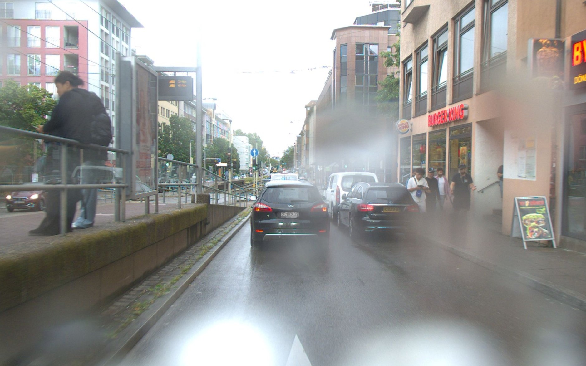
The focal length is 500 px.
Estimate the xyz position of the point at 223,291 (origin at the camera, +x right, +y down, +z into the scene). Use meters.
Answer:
(-0.97, 1.44, 7.04)

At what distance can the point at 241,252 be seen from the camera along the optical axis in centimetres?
1073

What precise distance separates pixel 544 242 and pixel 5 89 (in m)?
59.1

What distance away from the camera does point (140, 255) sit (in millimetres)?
6854

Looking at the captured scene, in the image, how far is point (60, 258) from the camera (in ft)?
13.8

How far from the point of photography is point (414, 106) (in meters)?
22.3

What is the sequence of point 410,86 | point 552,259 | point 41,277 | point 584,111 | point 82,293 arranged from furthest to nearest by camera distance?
point 410,86 > point 584,111 > point 552,259 > point 82,293 > point 41,277

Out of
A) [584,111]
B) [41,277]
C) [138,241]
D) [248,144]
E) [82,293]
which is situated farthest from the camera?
[248,144]

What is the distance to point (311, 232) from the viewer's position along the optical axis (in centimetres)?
1059

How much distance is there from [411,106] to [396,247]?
1192 cm

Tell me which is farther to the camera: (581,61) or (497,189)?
(497,189)

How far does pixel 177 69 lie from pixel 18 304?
945 cm

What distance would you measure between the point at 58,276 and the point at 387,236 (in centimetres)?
951

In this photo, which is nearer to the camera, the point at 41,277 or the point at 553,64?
the point at 41,277

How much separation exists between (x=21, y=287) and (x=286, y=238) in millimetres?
7136

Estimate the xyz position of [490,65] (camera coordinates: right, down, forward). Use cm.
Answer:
(558, -314, 1412)

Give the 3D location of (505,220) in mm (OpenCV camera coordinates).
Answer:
(5470, 920, 12900)

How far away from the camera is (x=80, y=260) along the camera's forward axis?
465cm

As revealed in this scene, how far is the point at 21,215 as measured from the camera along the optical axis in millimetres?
8187

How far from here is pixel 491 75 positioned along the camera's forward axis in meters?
14.1

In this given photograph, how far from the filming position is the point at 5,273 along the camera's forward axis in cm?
335

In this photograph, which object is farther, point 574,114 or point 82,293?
point 574,114

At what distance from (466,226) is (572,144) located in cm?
456
